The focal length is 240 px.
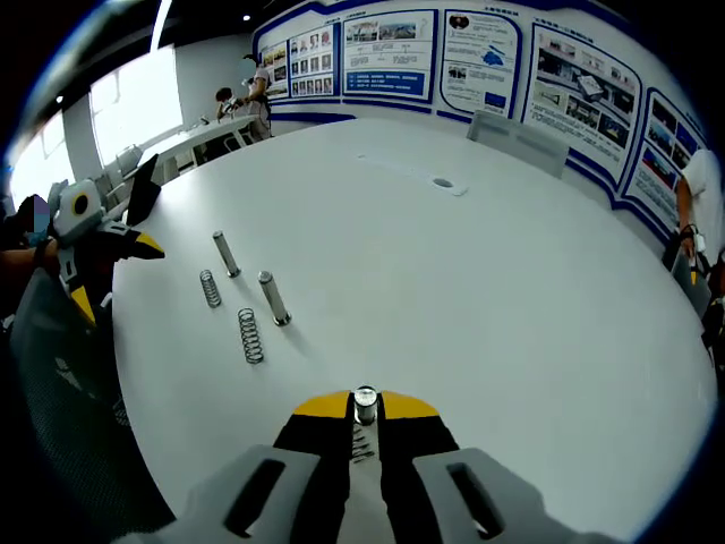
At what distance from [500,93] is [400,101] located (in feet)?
3.383

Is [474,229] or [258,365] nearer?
[258,365]

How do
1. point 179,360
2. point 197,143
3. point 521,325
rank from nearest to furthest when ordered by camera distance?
point 179,360
point 521,325
point 197,143

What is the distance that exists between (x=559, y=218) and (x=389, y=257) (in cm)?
42.8

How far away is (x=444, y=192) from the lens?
15.83 inches

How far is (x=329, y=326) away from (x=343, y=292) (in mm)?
41

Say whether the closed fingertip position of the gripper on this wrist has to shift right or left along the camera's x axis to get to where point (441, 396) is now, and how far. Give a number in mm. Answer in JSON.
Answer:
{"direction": "right", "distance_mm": 54}

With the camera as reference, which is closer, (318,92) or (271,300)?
(271,300)

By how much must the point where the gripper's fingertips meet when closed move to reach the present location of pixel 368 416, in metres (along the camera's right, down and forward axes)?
(-0.003, 0.027, 0.010)

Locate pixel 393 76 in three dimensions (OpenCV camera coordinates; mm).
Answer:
(266, -2038, 1756)

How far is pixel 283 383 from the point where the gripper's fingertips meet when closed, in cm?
8.5

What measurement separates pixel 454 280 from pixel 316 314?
0.493 feet

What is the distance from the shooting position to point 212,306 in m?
0.215

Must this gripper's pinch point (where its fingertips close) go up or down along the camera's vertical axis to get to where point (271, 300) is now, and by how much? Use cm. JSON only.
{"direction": "up", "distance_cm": 4.4}

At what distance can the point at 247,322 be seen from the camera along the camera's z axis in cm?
20.6

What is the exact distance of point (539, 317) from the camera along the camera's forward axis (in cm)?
21.5

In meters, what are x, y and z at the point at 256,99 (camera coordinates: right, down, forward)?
(-1.103, -1.793, 1.690)

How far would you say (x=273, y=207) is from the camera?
35.1 centimetres

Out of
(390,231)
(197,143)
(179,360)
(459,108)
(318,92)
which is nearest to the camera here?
(179,360)

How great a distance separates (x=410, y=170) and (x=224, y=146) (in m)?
2.263

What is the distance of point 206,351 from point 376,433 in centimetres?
16.6

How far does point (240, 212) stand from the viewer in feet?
1.131

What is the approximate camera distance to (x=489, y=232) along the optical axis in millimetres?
319

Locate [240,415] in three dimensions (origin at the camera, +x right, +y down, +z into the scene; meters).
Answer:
(-0.099, 0.106, 0.145)

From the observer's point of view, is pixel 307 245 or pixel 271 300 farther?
pixel 307 245

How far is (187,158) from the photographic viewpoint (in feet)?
9.072

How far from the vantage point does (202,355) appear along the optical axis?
0.176 metres
